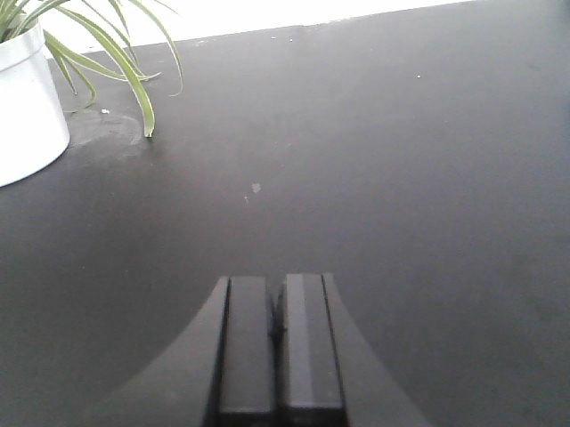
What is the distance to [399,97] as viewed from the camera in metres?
0.496

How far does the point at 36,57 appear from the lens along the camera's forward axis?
43.5cm

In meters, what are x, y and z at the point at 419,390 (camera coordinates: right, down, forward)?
(0.075, 0.102, 0.229)

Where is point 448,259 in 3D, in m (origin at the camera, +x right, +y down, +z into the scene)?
(0.117, 0.044, 0.297)

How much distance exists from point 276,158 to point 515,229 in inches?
8.43

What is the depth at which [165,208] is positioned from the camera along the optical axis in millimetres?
389

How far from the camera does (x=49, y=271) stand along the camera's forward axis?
0.342m

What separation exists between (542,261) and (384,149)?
6.69 inches

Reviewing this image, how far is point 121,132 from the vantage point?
0.524 meters

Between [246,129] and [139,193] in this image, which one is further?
[246,129]

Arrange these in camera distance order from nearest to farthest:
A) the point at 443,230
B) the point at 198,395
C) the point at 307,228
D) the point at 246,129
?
the point at 198,395
the point at 443,230
the point at 307,228
the point at 246,129

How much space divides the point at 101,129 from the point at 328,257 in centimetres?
35.8

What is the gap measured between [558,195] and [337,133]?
20.2 cm

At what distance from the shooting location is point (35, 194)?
0.436m

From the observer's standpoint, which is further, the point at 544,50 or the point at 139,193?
the point at 544,50

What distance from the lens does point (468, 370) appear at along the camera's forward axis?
0.234 metres

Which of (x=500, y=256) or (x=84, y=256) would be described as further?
(x=84, y=256)

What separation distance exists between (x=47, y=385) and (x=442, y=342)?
0.231m

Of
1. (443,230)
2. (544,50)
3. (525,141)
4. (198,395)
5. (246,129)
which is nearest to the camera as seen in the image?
(198,395)

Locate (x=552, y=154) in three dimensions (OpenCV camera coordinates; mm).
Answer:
(235, -34, 373)

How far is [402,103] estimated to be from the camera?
1.591ft

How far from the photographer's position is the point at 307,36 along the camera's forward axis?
2.335 feet

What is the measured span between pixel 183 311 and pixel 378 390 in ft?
0.770
